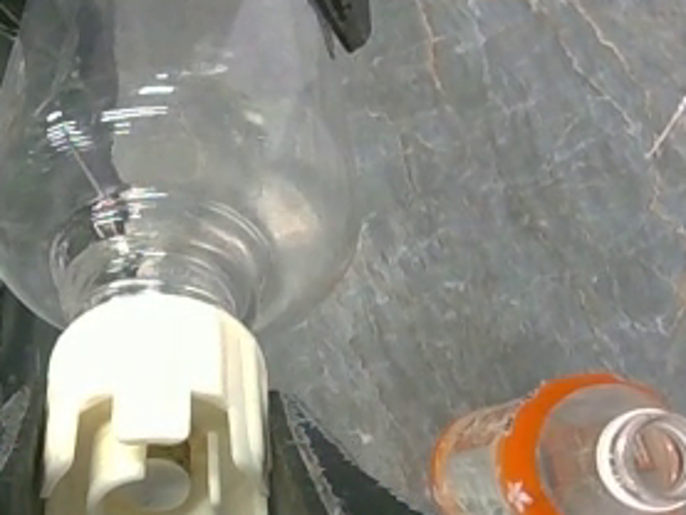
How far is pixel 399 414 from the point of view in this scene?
51.4 cm

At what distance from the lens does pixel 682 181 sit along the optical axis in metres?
0.560

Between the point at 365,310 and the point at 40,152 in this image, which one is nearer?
the point at 40,152

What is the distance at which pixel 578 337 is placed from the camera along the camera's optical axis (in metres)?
0.534

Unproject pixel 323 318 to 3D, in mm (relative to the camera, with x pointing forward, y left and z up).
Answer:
(522, 12, -32)

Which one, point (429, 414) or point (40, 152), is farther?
point (429, 414)

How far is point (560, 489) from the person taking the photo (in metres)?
0.331

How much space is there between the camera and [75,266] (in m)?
0.149

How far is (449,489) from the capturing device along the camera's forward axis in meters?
0.459

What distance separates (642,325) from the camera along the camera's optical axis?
1.768ft

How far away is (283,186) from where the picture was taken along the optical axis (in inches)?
6.52

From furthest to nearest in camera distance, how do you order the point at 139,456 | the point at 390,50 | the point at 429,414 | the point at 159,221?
the point at 390,50 → the point at 429,414 → the point at 159,221 → the point at 139,456

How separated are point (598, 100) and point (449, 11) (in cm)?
9.6

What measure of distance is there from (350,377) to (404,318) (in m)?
0.043

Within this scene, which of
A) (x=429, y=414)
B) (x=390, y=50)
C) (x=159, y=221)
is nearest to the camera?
(x=159, y=221)

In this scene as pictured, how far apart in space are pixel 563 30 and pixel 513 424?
292 mm

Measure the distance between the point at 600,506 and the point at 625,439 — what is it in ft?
0.085

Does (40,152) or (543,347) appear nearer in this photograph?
(40,152)

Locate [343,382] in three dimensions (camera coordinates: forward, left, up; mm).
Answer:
(515, 1, -66)

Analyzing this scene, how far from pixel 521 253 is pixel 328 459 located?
0.438m

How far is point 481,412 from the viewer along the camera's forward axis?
0.460 metres

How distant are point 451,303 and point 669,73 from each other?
181mm

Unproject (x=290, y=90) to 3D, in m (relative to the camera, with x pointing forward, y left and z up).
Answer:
(0.175, 0.010, 0.030)
